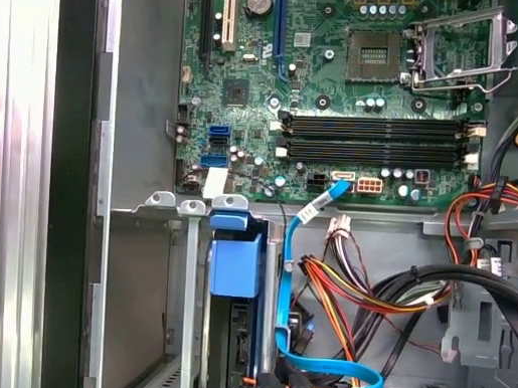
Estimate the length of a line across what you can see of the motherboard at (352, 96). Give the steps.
True size ~ 24.8 cm
Endpoints: (180, 93), (485, 100)
Size in the image = sqrt((485 - 180)**2 + (100 - 93)**2) = 305 px
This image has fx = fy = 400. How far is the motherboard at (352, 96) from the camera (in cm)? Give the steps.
Depth = focal length * true size / size in the image = 400 * 24.8 / 305 = 32.5 cm
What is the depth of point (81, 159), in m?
0.183
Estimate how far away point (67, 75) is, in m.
0.183
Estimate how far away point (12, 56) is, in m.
0.377
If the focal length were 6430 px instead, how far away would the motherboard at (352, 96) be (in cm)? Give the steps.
Depth = focal length * true size / size in the image = 6430 * 24.8 / 305 = 522.8 cm
